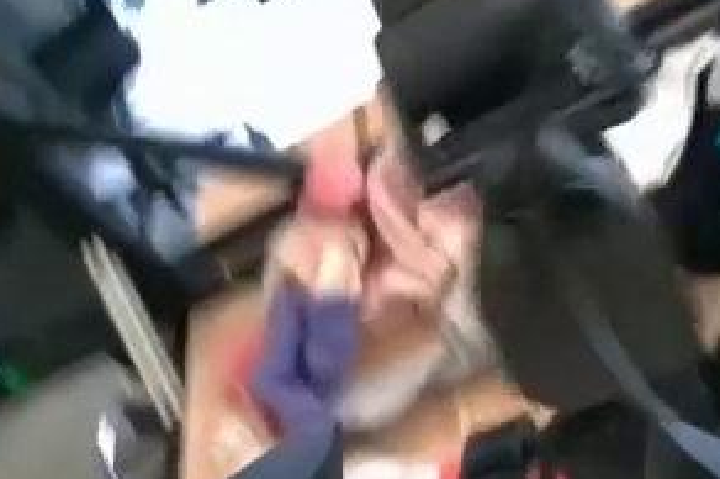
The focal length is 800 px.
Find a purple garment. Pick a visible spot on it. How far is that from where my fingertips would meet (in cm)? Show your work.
Where the fingertips would meet: at (514, 448), depth ≈ 10.9 cm
Purple garment: at (314, 324), depth ≈ 56.4 cm
Forward = object depth - fingertip depth = 56.4 - 10.9 = 45.5 cm
Right of the fingertips ≈ -9.7 cm
Down from the fingertips ≈ -1.0 cm
Distance = √(forward² + right² + down²) = √(45.5² + (-9.7)² + (-1.0)²) = 46.5 cm
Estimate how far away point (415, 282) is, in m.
0.565
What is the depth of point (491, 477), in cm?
34.1
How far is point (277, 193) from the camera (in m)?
0.727
